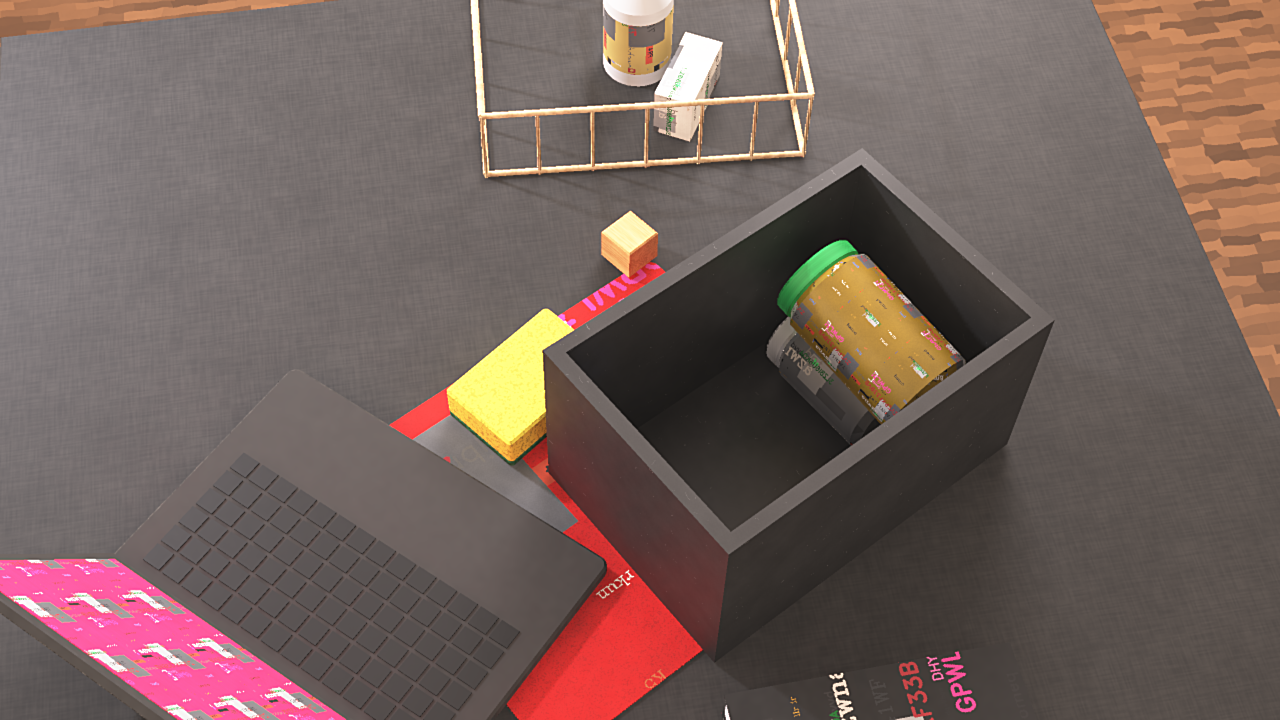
**Wider than 0.03 meters? I mean the cube at pixel (629, 244). Answer yes or no.**
yes

**Of the box at pixel (687, 83) and the laptop at pixel (312, 581), which has the smaller depth?**
laptop

**From this vantage point, how far off is the cube at pixel (629, 244) in meters? Roughly is fine. Number only.**
1.4

**How far is the sponge at pixel (509, 391) from where the picture was taken in meters? Roughly is fine. Number only.**
1.3

